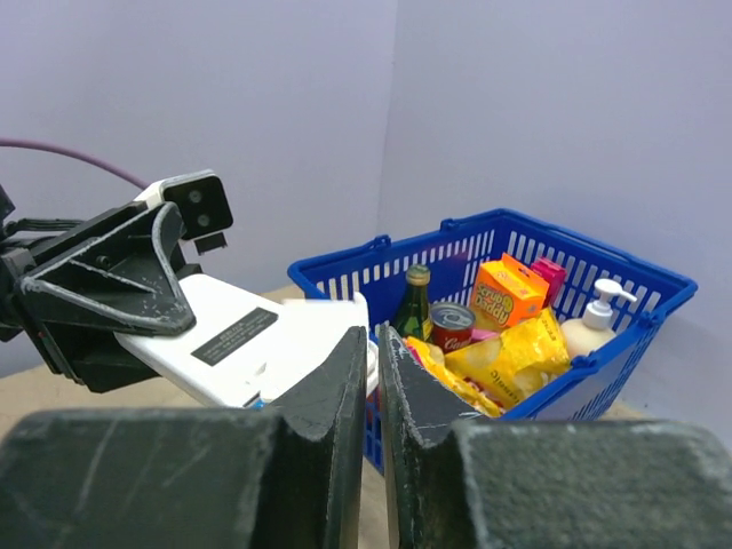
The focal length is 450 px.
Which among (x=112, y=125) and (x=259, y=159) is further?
(x=259, y=159)

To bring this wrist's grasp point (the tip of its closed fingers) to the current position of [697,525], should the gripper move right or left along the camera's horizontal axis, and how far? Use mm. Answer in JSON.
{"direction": "right", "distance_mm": 22}

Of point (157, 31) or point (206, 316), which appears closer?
point (206, 316)

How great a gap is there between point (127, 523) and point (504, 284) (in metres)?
0.626

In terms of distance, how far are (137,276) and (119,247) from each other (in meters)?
0.029

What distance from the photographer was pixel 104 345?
9.00 inches

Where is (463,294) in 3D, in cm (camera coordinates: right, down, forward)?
(13.7, 2.0, 69.8)

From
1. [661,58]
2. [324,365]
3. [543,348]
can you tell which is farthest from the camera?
[661,58]

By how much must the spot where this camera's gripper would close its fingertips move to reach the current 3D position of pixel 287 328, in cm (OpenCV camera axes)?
(-3.4, 0.2, 3.5)

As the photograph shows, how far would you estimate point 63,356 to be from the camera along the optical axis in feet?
0.724

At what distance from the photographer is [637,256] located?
1.967 feet

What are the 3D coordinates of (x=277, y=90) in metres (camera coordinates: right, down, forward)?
(-0.157, -0.307, 0.721)

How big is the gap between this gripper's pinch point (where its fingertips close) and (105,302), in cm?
13.8

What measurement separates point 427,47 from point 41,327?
751 mm

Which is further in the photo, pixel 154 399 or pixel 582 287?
pixel 582 287

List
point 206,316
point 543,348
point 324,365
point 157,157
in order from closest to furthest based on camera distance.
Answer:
point 324,365 < point 206,316 < point 543,348 < point 157,157

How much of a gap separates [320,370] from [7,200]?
0.885 feet

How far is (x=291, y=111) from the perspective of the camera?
75.2 cm

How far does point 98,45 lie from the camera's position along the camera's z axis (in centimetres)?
54.4

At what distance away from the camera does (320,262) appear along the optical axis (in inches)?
19.77

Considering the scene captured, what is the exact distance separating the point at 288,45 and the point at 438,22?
0.253 meters

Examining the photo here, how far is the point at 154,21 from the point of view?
57.3 centimetres

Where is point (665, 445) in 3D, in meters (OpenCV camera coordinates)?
(0.021, 0.012, 0.032)

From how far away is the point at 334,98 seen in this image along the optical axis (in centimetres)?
80.0

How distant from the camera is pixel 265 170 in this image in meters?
0.764

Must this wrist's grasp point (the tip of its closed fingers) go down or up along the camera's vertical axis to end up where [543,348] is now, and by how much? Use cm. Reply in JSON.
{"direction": "down", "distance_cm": 5.4}

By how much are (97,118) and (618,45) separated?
66.6 centimetres
